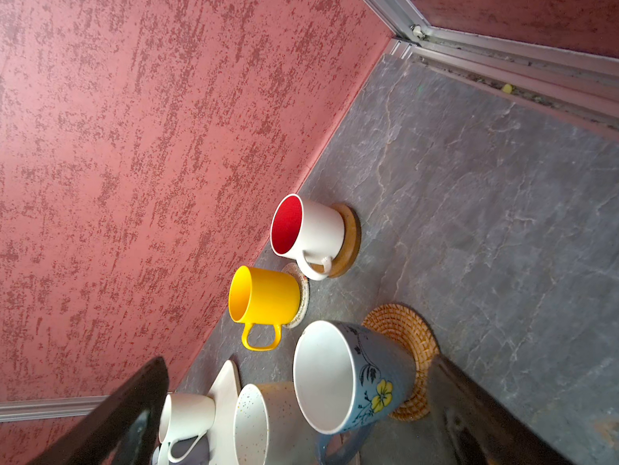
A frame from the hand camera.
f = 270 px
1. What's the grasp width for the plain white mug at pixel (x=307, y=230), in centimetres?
11.0
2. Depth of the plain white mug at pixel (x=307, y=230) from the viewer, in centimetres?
34.6
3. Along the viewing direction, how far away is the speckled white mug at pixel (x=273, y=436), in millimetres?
292
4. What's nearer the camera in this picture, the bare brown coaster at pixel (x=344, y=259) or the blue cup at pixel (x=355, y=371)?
blue cup
